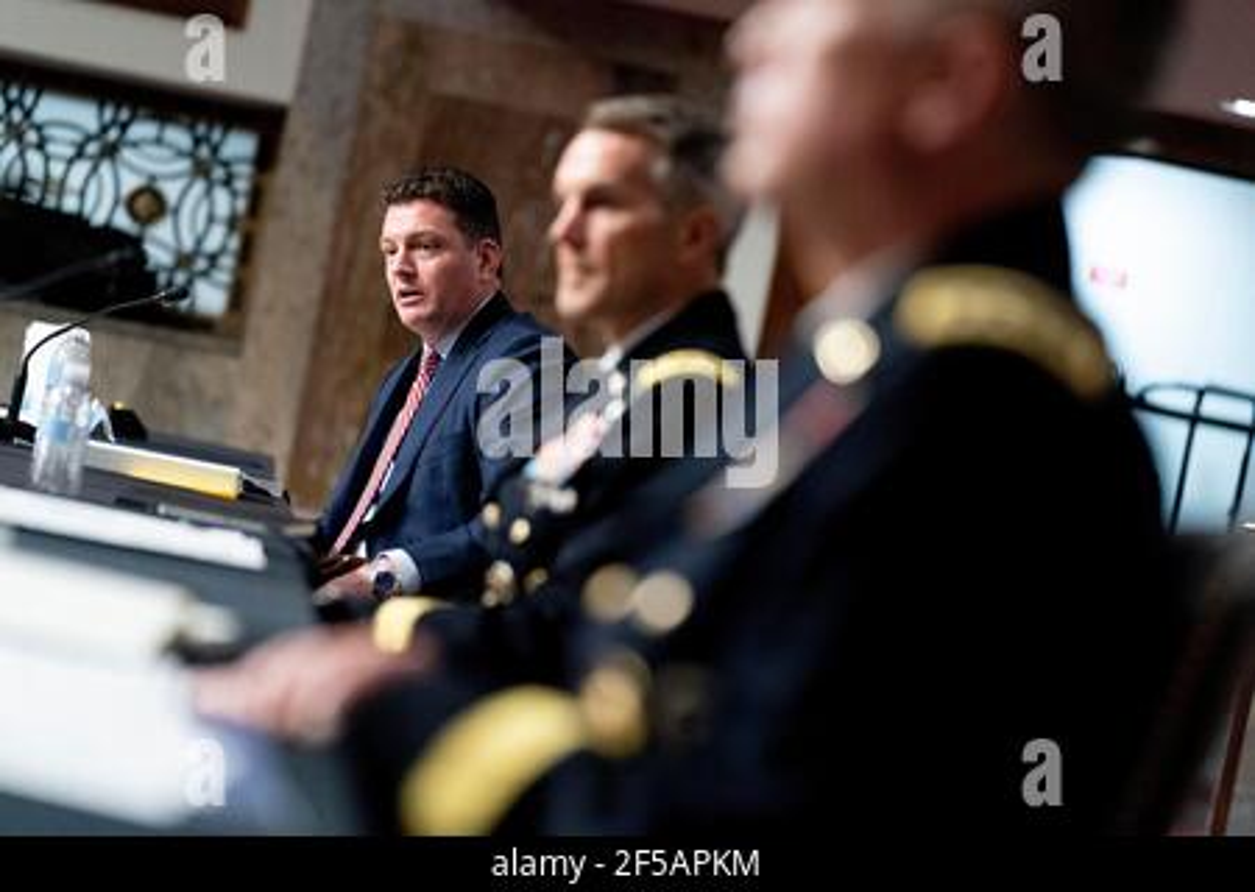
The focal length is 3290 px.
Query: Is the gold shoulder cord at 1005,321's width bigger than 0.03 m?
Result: yes
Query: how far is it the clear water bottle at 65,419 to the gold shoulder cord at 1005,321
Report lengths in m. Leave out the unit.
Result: 1.85
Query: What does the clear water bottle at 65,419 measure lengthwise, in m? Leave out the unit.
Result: 0.18
